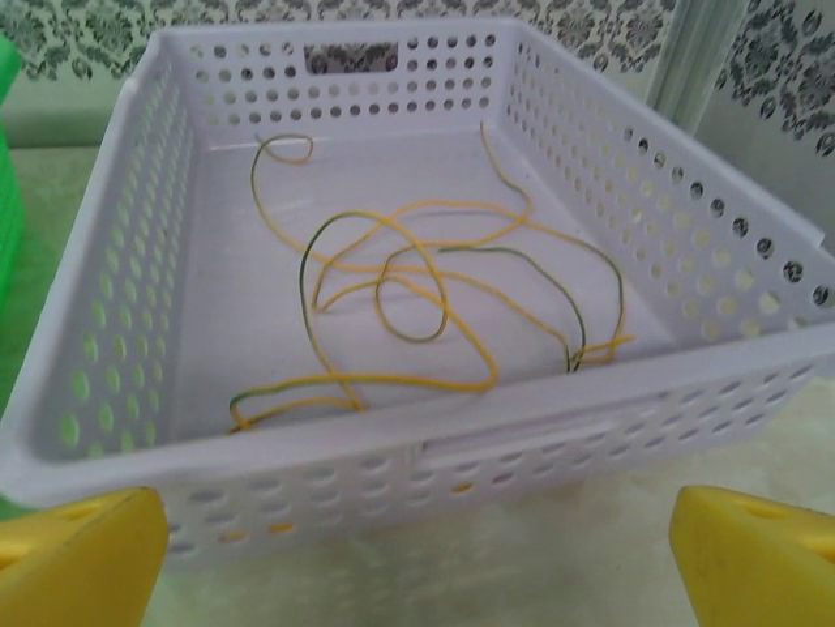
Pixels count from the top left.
Q1. Is the green plastic basket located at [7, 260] to your left, gripper-wise?
A) No
B) Yes
A1. B) Yes

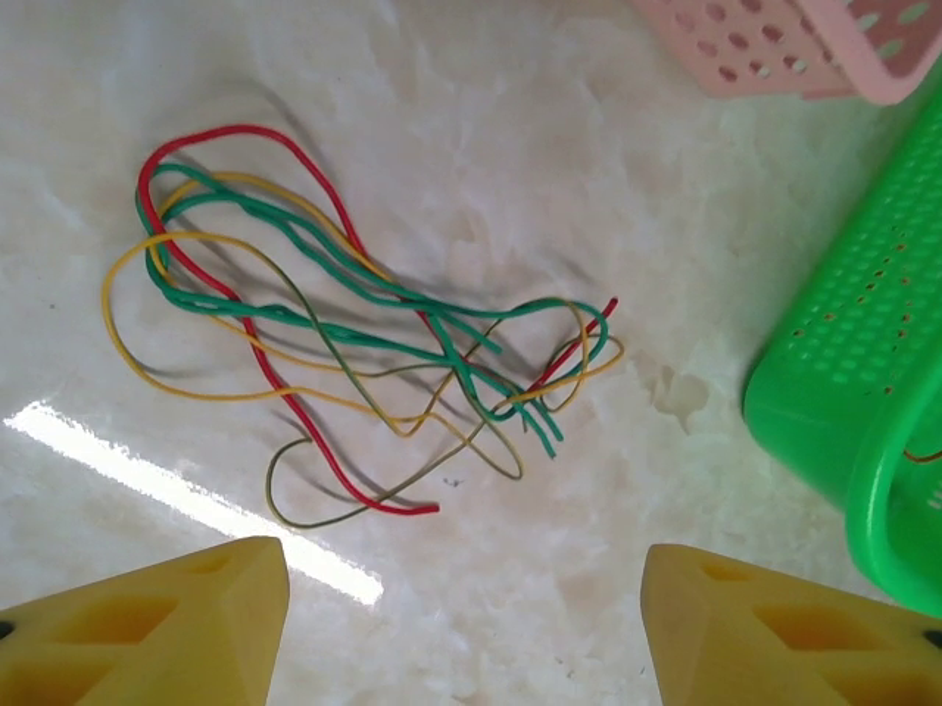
Q2. Is the green basket located at [845, 383] to your left, gripper-wise?
A) Yes
B) No
A2. B) No

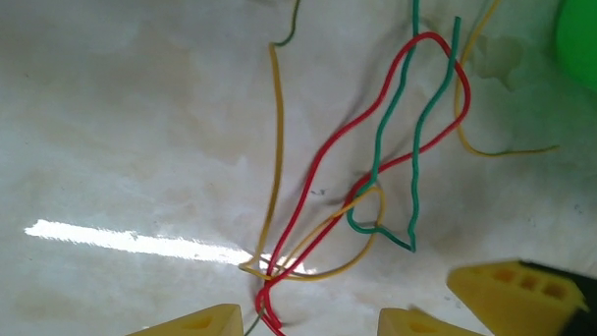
Q3. Is the green perforated plastic basket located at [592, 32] to your left, gripper-wise?
A) Yes
B) No
A3. B) No

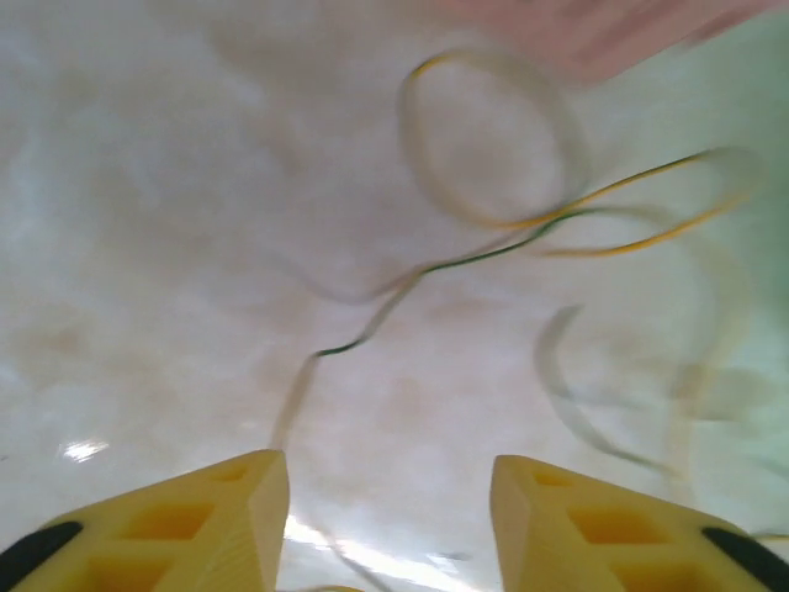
Q4. Is the pink basket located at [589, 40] to your left, gripper-wise?
A) No
B) Yes
A4. A) No

